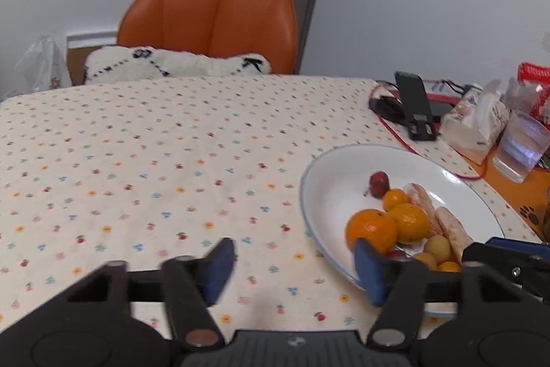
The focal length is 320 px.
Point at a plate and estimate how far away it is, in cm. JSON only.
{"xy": [333, 186], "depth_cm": 30.1}
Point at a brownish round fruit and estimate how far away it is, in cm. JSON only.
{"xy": [374, 225], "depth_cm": 24.3}
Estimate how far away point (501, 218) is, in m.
0.342
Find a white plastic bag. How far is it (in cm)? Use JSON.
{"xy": [41, 69], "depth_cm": 105.8}
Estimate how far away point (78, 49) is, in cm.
123.3
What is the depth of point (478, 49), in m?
0.865
